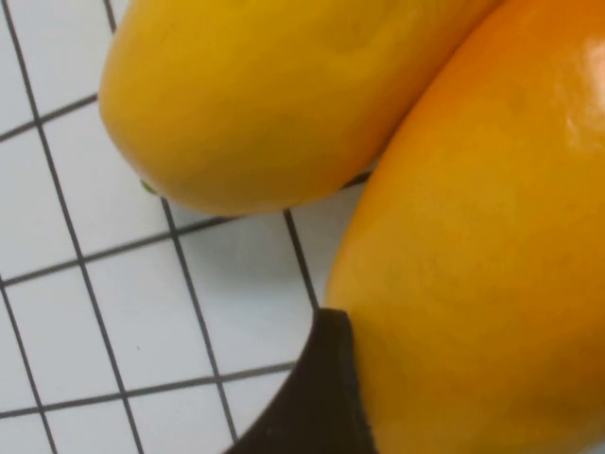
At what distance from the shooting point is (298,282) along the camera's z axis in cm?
16.7

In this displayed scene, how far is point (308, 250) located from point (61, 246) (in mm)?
90

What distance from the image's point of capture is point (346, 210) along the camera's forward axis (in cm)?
16.0

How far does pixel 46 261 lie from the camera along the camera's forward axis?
0.659ft

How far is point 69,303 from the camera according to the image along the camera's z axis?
0.200 metres

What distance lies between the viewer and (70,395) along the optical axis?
0.682 feet

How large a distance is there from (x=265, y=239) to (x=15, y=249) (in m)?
0.098

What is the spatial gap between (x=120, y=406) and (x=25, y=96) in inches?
4.35

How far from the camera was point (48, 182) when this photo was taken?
19.5cm

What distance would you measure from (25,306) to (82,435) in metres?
0.051

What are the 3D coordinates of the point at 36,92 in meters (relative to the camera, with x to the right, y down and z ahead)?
(-0.087, -0.047, 0.190)

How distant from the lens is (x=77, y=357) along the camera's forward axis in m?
0.203

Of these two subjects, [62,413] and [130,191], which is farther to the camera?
[62,413]

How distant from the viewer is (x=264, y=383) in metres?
0.177

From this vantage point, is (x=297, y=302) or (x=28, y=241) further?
(x=28, y=241)

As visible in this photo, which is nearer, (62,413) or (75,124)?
(75,124)

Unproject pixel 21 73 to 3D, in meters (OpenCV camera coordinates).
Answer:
(-0.092, -0.054, 0.191)

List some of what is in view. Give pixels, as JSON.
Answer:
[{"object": "yellower mango", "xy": [275, 96]}, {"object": "orange mango", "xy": [473, 265]}]
